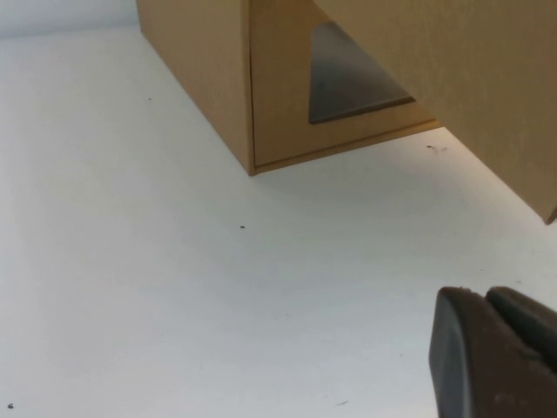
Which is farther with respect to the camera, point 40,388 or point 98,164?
point 98,164

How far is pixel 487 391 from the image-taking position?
0.077 m

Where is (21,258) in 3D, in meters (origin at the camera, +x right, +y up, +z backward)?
(-0.162, -0.028, -0.335)

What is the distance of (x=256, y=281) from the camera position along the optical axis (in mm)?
320

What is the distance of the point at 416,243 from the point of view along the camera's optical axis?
34.6 centimetres

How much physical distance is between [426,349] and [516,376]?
0.702 feet

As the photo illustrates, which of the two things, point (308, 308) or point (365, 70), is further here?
point (365, 70)

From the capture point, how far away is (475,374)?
82 millimetres

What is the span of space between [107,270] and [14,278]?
55mm

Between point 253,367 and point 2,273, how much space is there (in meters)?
0.169

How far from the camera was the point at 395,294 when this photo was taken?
12.33 inches

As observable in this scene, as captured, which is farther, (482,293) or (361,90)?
(361,90)

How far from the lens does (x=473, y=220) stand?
363 millimetres

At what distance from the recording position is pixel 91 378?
270mm

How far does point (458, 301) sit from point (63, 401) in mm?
222

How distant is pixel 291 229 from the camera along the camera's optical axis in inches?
13.99

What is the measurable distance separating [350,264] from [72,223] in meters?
0.188

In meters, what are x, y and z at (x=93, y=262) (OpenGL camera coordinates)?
(-0.116, -0.030, -0.332)

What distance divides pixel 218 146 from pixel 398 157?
144 millimetres

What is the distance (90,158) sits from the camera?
0.418 metres

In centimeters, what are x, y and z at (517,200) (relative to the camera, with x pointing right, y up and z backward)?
(16.6, 0.9, -37.5)
